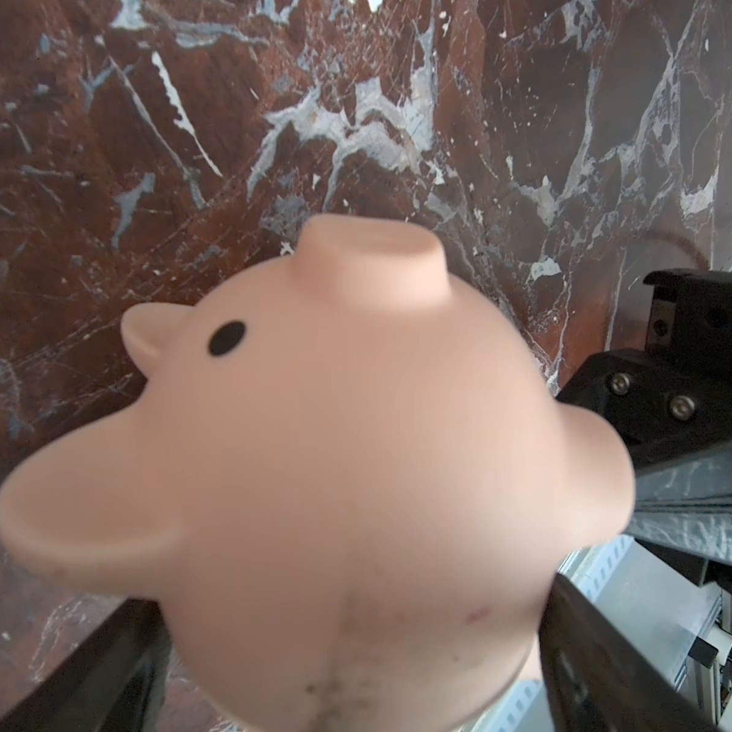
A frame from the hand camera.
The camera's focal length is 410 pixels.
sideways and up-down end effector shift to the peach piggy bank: 0.2 cm left, 4.5 cm up
